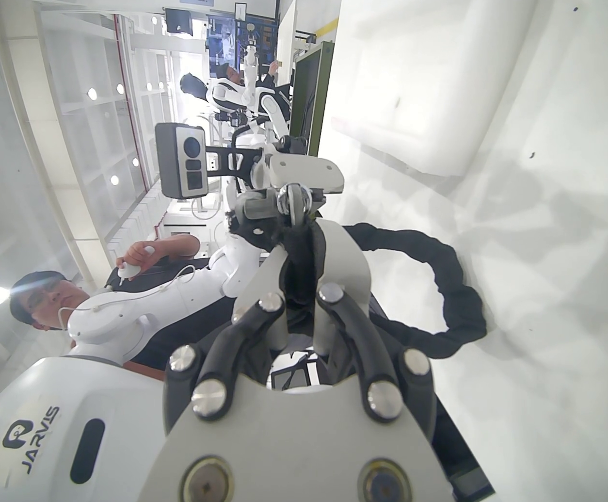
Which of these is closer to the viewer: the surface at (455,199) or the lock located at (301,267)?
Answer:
lock located at (301,267)
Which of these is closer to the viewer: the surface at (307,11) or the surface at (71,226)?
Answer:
surface at (307,11)
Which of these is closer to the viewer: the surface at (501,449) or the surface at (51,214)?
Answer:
surface at (501,449)
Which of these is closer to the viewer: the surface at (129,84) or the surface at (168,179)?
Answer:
surface at (168,179)
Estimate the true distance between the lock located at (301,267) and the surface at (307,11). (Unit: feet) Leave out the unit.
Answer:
14.3
